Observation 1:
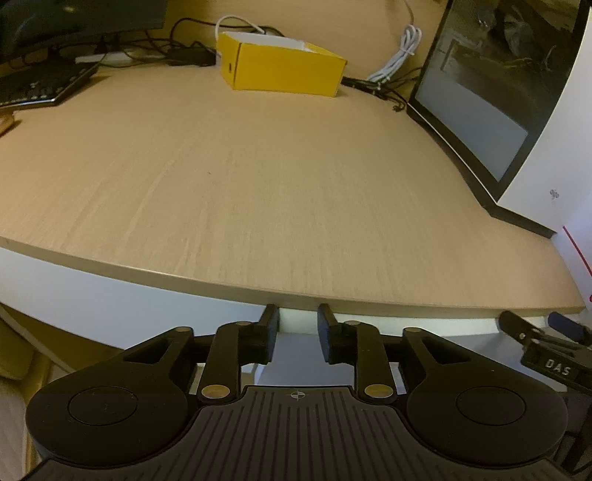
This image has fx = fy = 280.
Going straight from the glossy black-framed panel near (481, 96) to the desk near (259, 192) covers 34.9 cm.
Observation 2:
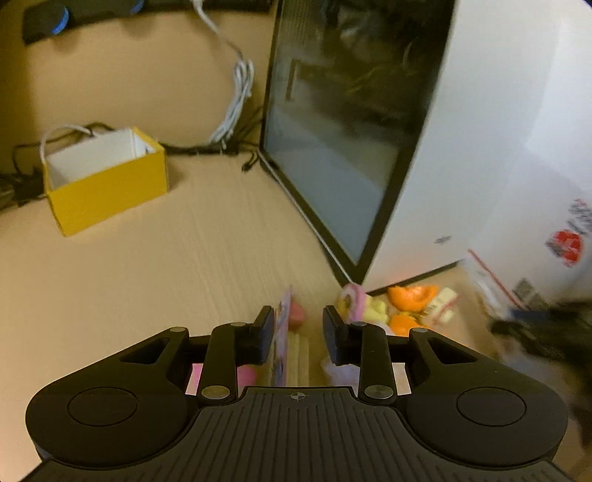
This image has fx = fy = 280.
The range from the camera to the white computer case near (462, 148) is 17.6 cm.
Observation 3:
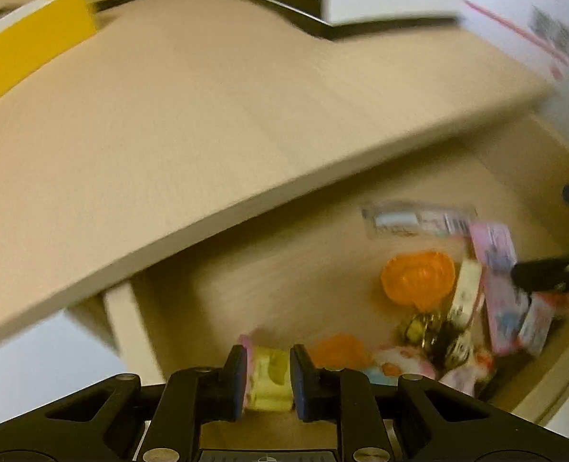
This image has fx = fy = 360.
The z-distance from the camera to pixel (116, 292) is 17.6 cm.
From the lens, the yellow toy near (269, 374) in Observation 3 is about 20.3 cm away.
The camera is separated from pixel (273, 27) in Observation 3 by 31.2 cm.
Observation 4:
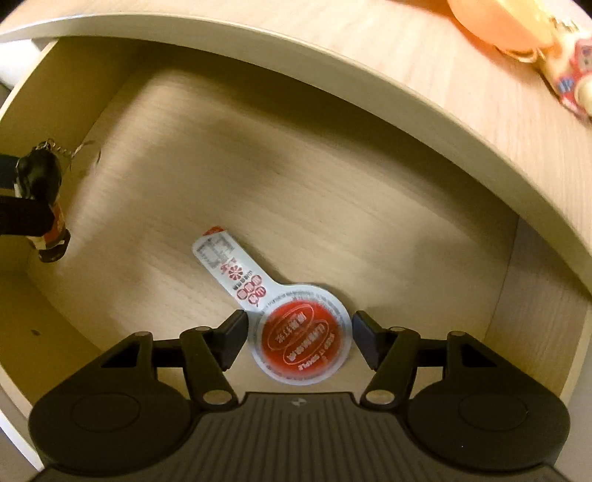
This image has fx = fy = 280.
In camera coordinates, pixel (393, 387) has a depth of 6.0 cm.
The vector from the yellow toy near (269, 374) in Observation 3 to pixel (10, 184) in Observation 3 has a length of 22.3 cm.
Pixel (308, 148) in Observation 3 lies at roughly 19.5 cm from the camera.
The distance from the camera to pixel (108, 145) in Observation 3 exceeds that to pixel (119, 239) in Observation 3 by 4.7 cm.
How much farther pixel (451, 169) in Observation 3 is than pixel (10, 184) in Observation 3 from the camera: 15.4 cm.
